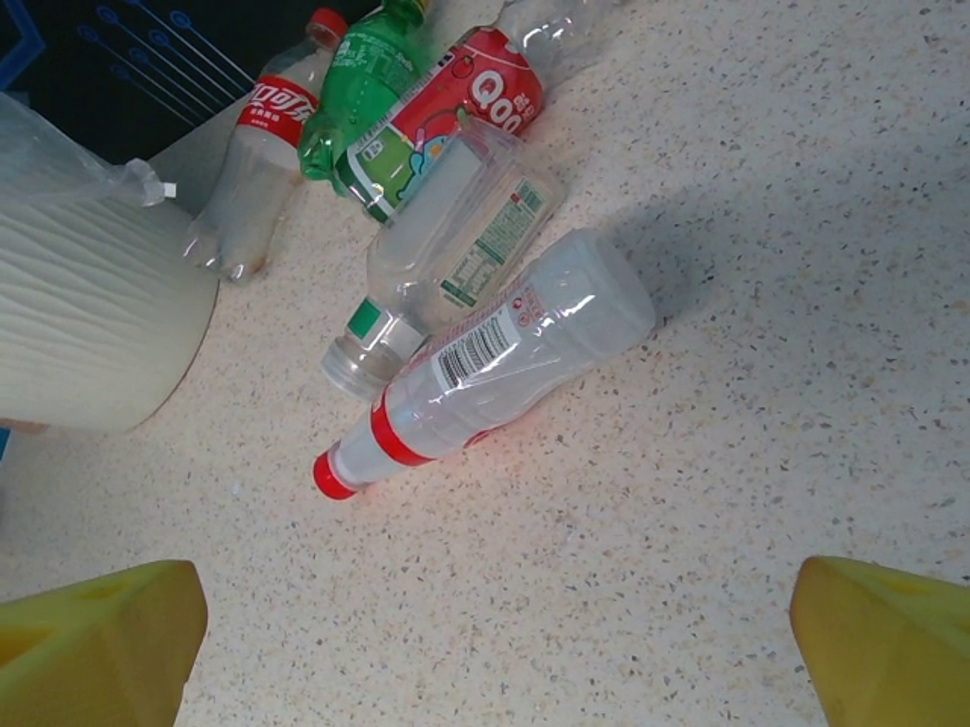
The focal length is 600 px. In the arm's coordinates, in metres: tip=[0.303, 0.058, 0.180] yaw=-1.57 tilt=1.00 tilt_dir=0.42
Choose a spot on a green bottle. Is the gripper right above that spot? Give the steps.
Green bottle: pixel (379, 61)
Going straight down, the gripper lands at: (734, 613)
Offset right in the image ≈ -0.160 m
Offset up in the image ≈ 0.349 m
Image right, in the arm's axes = (cos(yaw), sin(yaw)) = (cos(-1.57), sin(-1.57)) = (0.001, -1.000)
Image up, in the arm's axes = (-sin(yaw), cos(yaw)) = (1.000, 0.001)
Move = offset right * image right + offset up * image up = -0.160 * (0.001, -1.000) + 0.349 * (1.000, 0.001) = (0.349, 0.160) m
New position = tip + move = (0.303, 0.058) + (0.349, 0.160) = (0.652, 0.218) m
Distance to move = sqrt(0.349^2 + 0.160^2) = 0.384 m
Lined up (within 0.02 m)? 0.384 >= 0.02, so no
